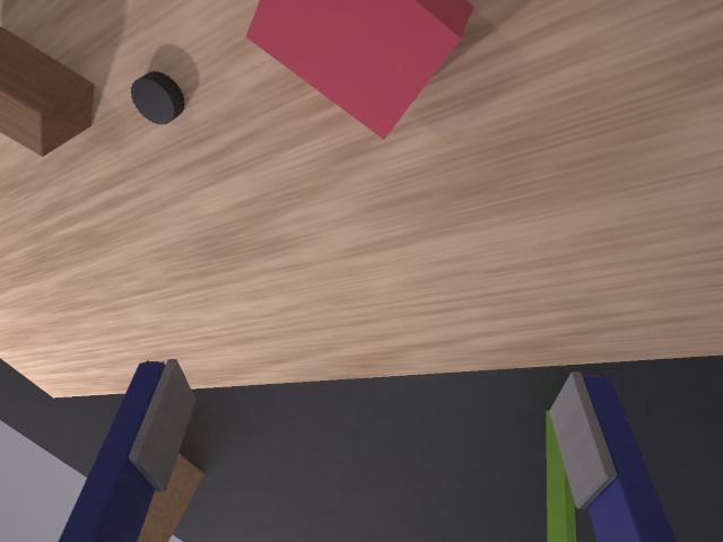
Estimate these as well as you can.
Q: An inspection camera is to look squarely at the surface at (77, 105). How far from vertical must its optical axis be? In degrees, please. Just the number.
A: 90
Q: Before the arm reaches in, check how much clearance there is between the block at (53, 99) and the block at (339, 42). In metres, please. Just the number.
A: 0.155
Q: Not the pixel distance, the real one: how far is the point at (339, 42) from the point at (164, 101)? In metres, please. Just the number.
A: 0.145
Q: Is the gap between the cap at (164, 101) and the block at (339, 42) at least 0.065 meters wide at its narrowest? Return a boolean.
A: true
